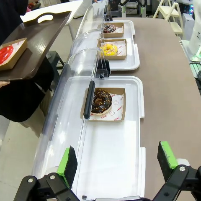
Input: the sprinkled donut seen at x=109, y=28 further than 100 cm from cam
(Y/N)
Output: N.
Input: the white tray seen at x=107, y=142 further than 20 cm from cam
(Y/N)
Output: Y.
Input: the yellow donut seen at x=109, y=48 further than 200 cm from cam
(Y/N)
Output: N.
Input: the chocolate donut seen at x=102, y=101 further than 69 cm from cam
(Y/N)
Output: N.
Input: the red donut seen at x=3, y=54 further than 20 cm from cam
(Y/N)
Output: Y.
